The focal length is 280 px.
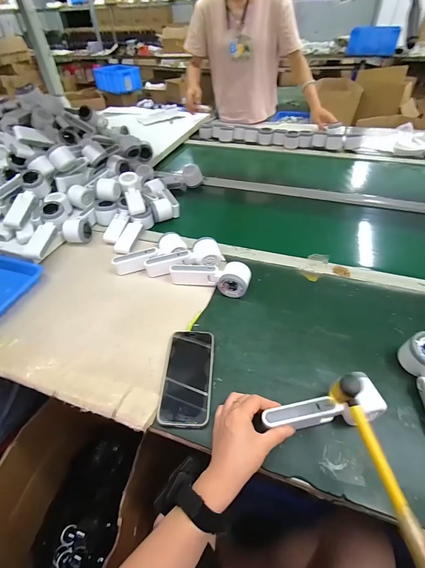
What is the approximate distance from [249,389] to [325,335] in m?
0.180

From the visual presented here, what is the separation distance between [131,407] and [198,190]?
76.7cm

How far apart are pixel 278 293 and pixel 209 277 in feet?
0.490

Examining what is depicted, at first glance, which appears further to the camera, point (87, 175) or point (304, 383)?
point (87, 175)

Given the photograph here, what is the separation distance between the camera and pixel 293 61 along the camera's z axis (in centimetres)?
135.1

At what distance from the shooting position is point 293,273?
24.92 inches

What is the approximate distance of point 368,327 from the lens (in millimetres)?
532

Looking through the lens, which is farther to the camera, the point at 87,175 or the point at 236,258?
the point at 87,175

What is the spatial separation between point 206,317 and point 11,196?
662 millimetres

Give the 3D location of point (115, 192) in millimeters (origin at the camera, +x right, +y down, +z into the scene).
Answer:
(-272, -254, 795)

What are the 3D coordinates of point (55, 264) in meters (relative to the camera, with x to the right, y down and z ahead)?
(-0.377, -0.046, 0.682)

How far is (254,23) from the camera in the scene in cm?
124.7

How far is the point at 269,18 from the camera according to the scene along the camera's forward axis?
1217 millimetres

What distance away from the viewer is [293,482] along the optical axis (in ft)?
1.204

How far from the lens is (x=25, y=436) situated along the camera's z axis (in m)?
0.737

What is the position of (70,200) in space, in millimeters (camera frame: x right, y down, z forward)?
(-392, -231, 784)

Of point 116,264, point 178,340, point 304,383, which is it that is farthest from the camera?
point 116,264

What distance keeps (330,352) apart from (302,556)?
0.409m

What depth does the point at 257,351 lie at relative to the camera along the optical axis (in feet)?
1.638

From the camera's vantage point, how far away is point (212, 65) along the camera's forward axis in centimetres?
146.7

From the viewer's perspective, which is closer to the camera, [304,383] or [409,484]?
[409,484]

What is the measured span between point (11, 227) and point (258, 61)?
129.5cm

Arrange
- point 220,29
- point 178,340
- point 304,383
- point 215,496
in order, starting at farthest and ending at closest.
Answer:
1. point 220,29
2. point 178,340
3. point 304,383
4. point 215,496
